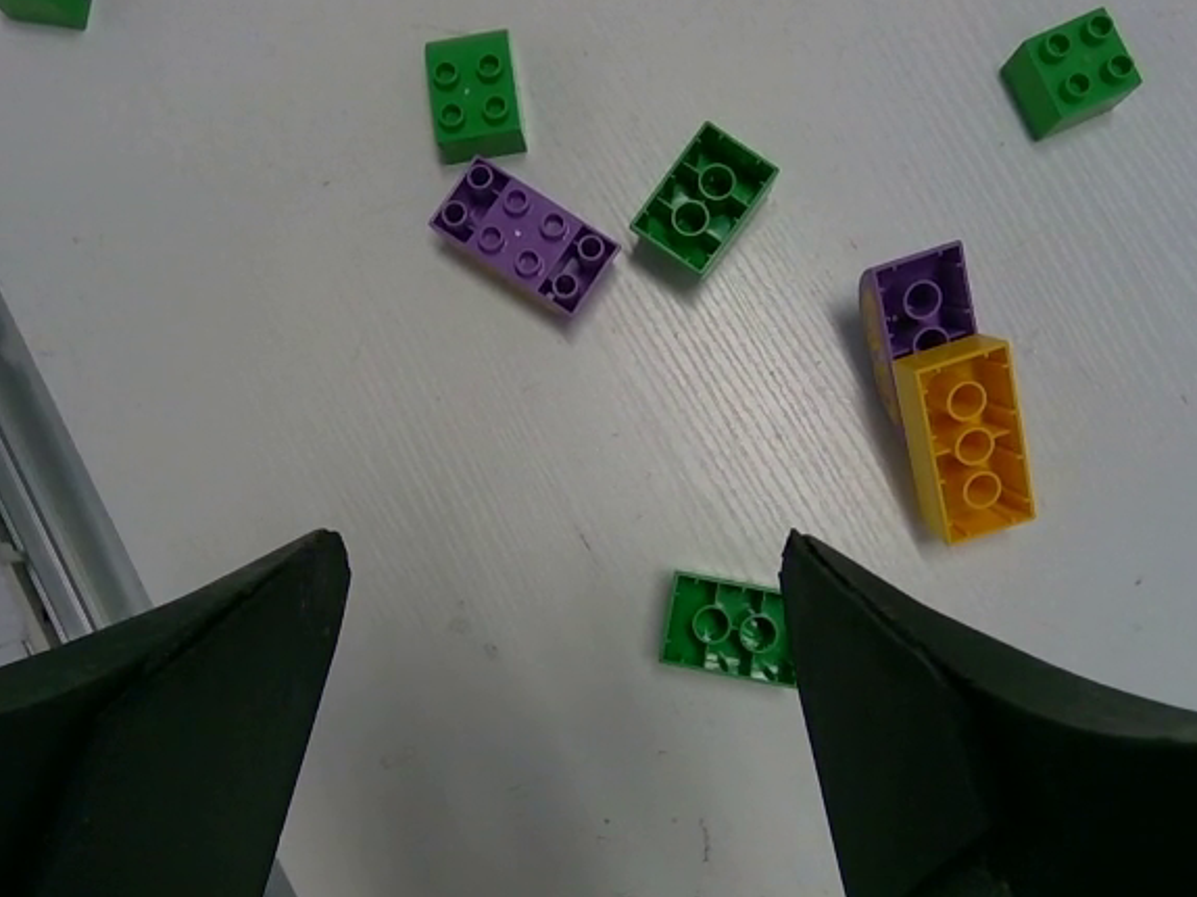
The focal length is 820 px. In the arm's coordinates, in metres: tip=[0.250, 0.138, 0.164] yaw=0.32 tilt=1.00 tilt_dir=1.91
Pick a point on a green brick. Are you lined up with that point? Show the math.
Green brick: pixel (468, 69)
Where the gripper would land if lowered vertically: (592, 553)
Error right in the image ~ -0.046 m
Error up in the image ~ 0.176 m
Image right, in the arm's axes = (cos(yaw), sin(yaw)) = (cos(0.32), sin(0.32)) = (0.949, 0.315)
Image up, in the arm's axes = (-sin(yaw), cos(yaw)) = (-0.315, 0.949)
Move = error right * image right + error up * image up = -0.046 * (0.949, 0.315) + 0.176 * (-0.315, 0.949) = (-0.099, 0.153) m
Target = tip + move = (0.250, 0.138) + (-0.099, 0.153) = (0.151, 0.291) m
Length of the move = sqrt((-0.099)**2 + 0.153**2) = 0.182 m
Lined up (within 0.02 m)? 0.182 >= 0.02, so no
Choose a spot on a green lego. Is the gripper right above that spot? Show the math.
Green lego: pixel (1070, 74)
Where the gripper would land if lowered vertically: (592, 553)
Error right in the image ~ 0.169 m
Error up in the image ~ 0.169 m
Image right, in the arm's axes = (cos(yaw), sin(yaw)) = (cos(0.32), sin(0.32)) = (0.949, 0.315)
Image up, in the arm's axes = (-sin(yaw), cos(yaw)) = (-0.315, 0.949)
Move = error right * image right + error up * image up = 0.169 * (0.949, 0.315) + 0.169 * (-0.315, 0.949) = (0.107, 0.214) m
Target = tip + move = (0.250, 0.138) + (0.107, 0.214) = (0.357, 0.352) m
Length of the move = sqrt(0.107**2 + 0.214**2) = 0.239 m
Lined up (within 0.02 m)? 0.239 >= 0.02, so no
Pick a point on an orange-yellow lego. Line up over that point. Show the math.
Orange-yellow lego: pixel (956, 386)
Where the gripper would land if lowered vertically: (592, 553)
Error right in the image ~ 0.119 m
Error up in the image ~ 0.054 m
Image right, in the arm's axes = (cos(yaw), sin(yaw)) = (cos(0.32), sin(0.32)) = (0.949, 0.315)
Image up, in the arm's axes = (-sin(yaw), cos(yaw)) = (-0.315, 0.949)
Move = error right * image right + error up * image up = 0.119 * (0.949, 0.315) + 0.054 * (-0.315, 0.949) = (0.096, 0.089) m
Target = tip + move = (0.250, 0.138) + (0.096, 0.089) = (0.346, 0.227) m
Length of the move = sqrt(0.096**2 + 0.089**2) = 0.131 m
Lined up before moving (within 0.02 m)? 0.131 >= 0.02, so no
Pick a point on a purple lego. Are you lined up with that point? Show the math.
Purple lego: pixel (497, 220)
Where the gripper would land if lowered vertically: (592, 553)
Error right in the image ~ -0.034 m
Error up in the image ~ 0.119 m
Image right, in the arm's axes = (cos(yaw), sin(yaw)) = (cos(0.32), sin(0.32)) = (0.949, 0.315)
Image up, in the arm's axes = (-sin(yaw), cos(yaw)) = (-0.315, 0.949)
Move = error right * image right + error up * image up = -0.034 * (0.949, 0.315) + 0.119 * (-0.315, 0.949) = (-0.070, 0.102) m
Target = tip + move = (0.250, 0.138) + (-0.070, 0.102) = (0.180, 0.240) m
Length of the move = sqrt((-0.070)**2 + 0.102**2) = 0.124 m
Lined up (within 0.02 m)? 0.124 >= 0.02, so no
